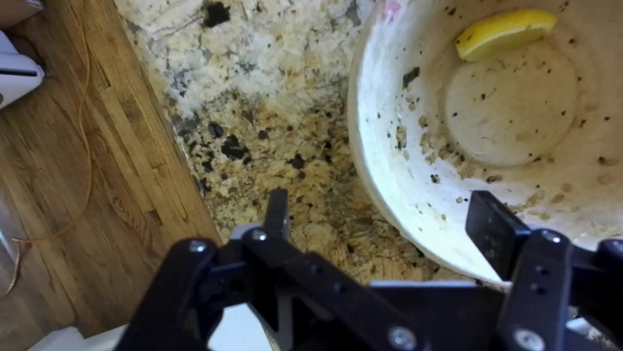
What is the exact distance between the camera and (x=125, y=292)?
144.5 centimetres

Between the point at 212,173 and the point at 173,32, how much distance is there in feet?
0.350

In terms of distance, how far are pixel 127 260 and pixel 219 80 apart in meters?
1.387

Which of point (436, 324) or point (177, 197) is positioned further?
point (177, 197)

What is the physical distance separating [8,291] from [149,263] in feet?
2.314

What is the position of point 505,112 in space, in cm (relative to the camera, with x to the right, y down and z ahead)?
(12.7, -4.2, 23.6)

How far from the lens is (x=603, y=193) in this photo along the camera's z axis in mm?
218

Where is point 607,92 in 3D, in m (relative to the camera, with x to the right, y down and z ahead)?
(0.179, -0.051, 0.218)

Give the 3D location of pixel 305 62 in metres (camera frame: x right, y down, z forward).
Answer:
(-0.006, -0.081, 0.253)

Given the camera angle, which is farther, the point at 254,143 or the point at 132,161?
the point at 132,161

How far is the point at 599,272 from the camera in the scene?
0.111 m

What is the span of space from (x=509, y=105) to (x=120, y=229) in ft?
4.821

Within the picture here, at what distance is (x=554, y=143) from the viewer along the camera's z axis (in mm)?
236

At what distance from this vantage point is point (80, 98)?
129.2 cm

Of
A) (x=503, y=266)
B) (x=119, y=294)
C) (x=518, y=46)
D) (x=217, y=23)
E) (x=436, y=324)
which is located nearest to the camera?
(x=436, y=324)

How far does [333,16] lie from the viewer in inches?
9.61

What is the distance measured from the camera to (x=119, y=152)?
131.3 cm

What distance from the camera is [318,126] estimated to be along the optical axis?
0.857 ft

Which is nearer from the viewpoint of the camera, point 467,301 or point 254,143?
point 467,301

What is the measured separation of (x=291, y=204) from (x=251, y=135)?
0.061 m

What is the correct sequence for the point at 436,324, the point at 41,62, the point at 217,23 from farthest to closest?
the point at 41,62, the point at 217,23, the point at 436,324

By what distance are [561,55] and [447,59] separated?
0.225ft

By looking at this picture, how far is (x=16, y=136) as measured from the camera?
1365 mm
